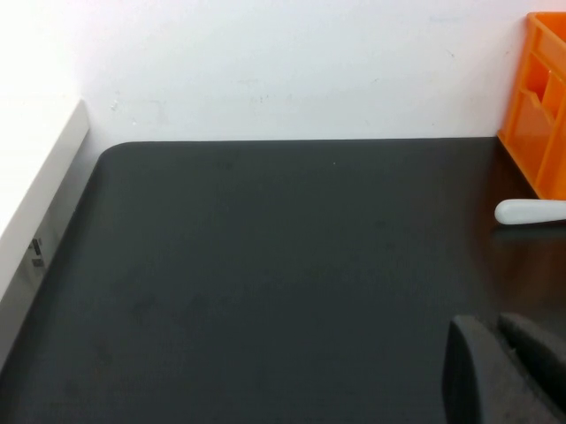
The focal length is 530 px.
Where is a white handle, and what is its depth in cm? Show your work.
Location: (517, 211)
Edges: (530, 200), (530, 223)
Apparent size = 223 - 200 = 23 px
Real size ≈ 1.9 cm
Depth = focal length × real size / apparent size = 530 × 1.9 / 23 = 43.8 cm
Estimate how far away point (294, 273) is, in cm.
40.8
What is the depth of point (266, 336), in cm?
36.1
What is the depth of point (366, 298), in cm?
38.7
